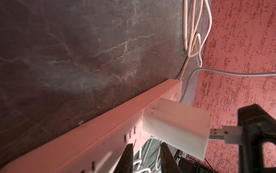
lens-to-pink power strip at [83, 141] distance - 8 centimeters.
the point at [136, 118] z distance from camera - 11 centimeters.
the point at [245, 67] depth estimate - 49 centimeters.
the white charger block at [175, 129] camera depth - 10 centimeters.
the point at [104, 91] range from camera - 11 centimeters.
3D distance between the point at [245, 67] and the pink power strip at [83, 141] - 68 centimeters.
the point at [149, 112] depth estimate - 11 centimeters.
the point at [139, 146] range from camera - 12 centimeters.
